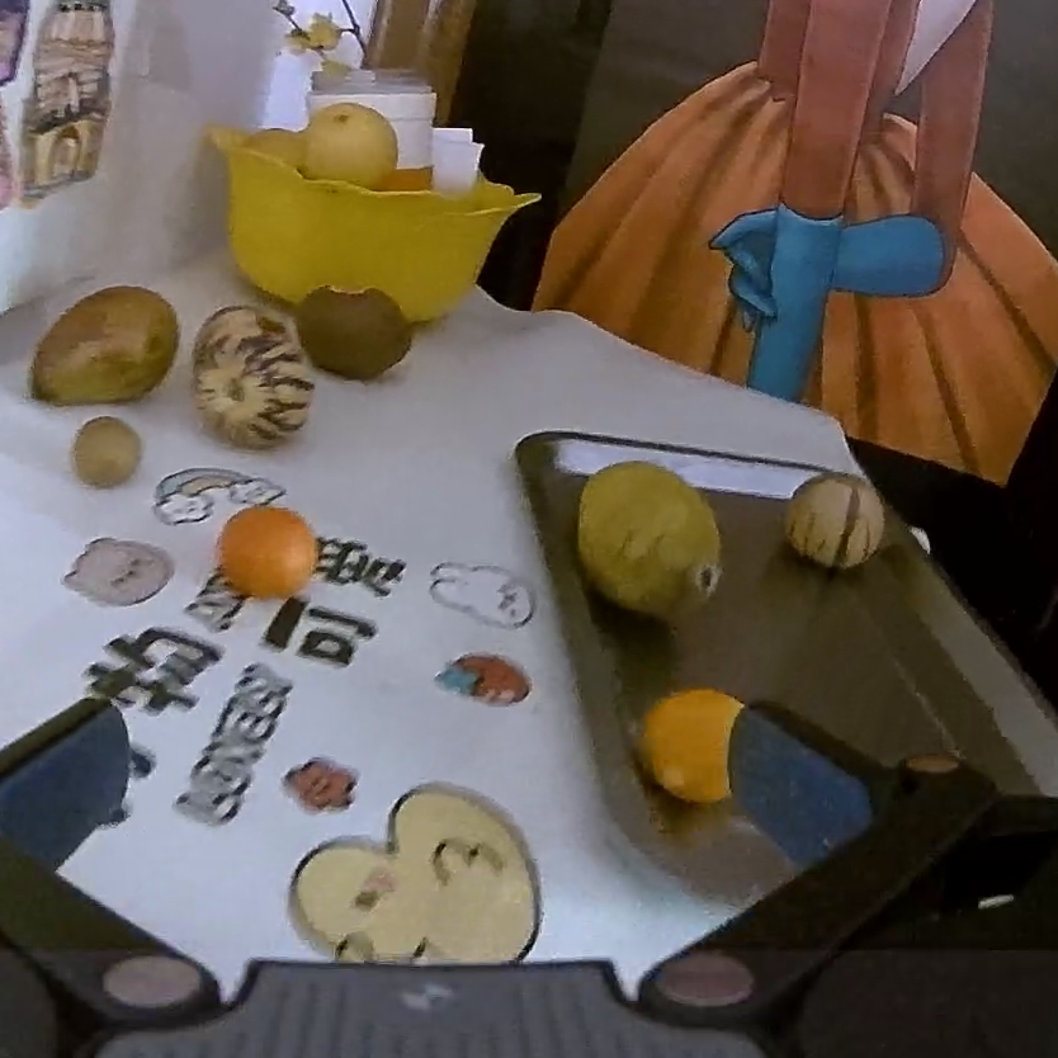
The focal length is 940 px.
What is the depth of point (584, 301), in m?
0.935
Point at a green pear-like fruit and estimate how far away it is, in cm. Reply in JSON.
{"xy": [646, 537], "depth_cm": 33.0}
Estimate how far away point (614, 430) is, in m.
0.533
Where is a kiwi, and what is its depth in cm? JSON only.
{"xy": [354, 330], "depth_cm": 49.3}
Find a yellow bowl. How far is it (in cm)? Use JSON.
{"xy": [358, 234], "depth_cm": 53.0}
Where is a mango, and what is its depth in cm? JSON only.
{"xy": [107, 344], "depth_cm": 39.0}
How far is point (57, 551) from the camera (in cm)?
30.3
